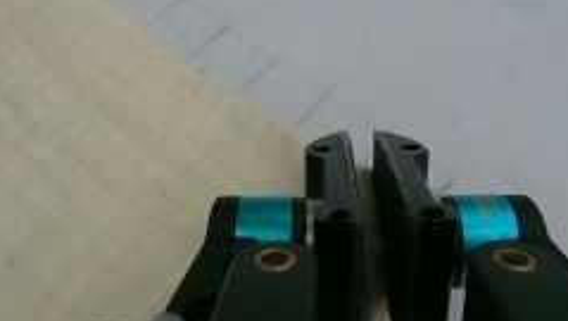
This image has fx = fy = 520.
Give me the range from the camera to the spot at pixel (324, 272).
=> roughly 78 millimeters
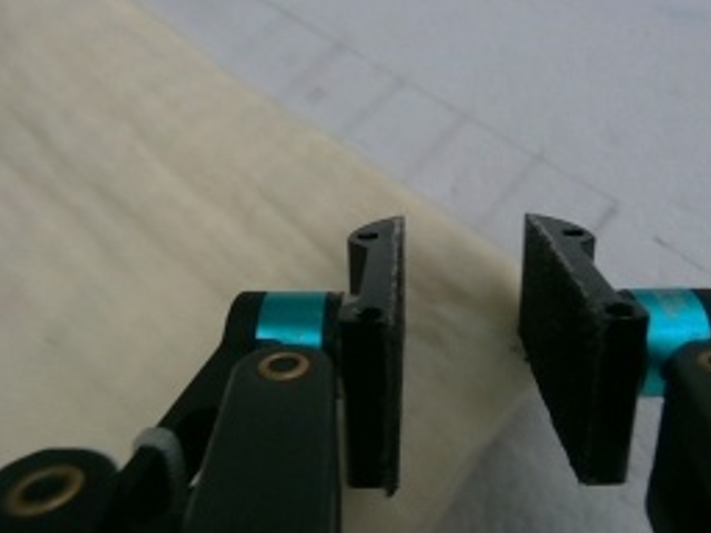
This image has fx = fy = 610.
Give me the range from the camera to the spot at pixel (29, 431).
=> roughly 112 millimeters
